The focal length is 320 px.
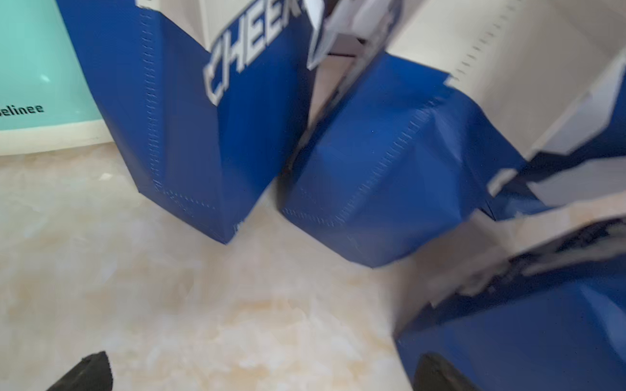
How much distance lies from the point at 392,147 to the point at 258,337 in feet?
0.600

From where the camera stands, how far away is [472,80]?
0.187m

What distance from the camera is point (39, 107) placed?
248 millimetres

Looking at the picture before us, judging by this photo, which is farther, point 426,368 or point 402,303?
point 402,303

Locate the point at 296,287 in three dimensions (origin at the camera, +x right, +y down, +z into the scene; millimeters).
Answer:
(-18, 81, 309)

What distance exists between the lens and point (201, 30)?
143 mm

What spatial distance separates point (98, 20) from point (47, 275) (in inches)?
8.34

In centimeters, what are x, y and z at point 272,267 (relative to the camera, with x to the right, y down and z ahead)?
(-4.1, 6.5, 31.2)

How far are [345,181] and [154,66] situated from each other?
154 mm

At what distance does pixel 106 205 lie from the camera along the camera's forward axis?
29.6 centimetres

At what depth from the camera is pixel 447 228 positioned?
239 mm

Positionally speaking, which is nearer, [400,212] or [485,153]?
[485,153]

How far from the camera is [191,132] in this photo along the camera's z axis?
198 millimetres

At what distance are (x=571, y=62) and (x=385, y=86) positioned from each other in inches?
3.04

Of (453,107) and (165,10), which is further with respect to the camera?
(453,107)

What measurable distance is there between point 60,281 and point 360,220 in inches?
10.39

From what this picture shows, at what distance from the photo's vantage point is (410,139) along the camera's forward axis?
0.216 meters

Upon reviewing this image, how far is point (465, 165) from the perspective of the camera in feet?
0.692

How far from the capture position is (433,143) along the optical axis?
212mm

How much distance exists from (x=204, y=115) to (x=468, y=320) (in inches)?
8.35

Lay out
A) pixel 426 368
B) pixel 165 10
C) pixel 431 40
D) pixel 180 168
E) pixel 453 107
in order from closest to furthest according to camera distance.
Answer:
pixel 426 368
pixel 165 10
pixel 431 40
pixel 453 107
pixel 180 168

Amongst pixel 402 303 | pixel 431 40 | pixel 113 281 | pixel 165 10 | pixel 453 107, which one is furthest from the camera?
pixel 402 303

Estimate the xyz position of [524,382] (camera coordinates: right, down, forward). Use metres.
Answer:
(0.122, 0.104, 0.217)
